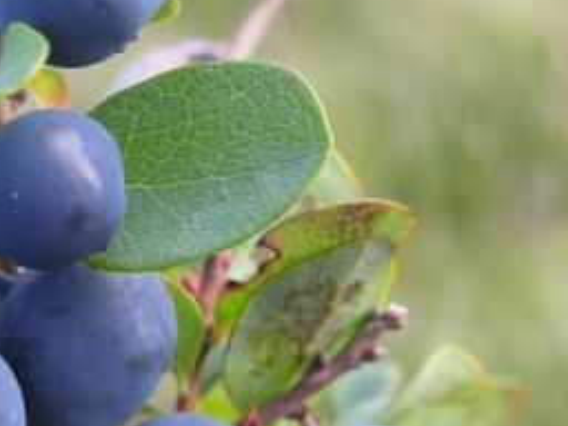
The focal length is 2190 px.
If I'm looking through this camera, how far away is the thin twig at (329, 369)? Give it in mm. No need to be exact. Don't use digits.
One hundred seventeen millimetres.

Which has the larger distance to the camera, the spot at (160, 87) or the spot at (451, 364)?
The spot at (451, 364).

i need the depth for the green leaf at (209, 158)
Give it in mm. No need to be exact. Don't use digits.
Ninety-nine millimetres.

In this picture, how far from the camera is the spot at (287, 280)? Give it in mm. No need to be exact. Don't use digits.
One hundred thirteen millimetres.

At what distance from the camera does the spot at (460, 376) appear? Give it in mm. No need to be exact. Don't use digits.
One hundred thirty-one millimetres.

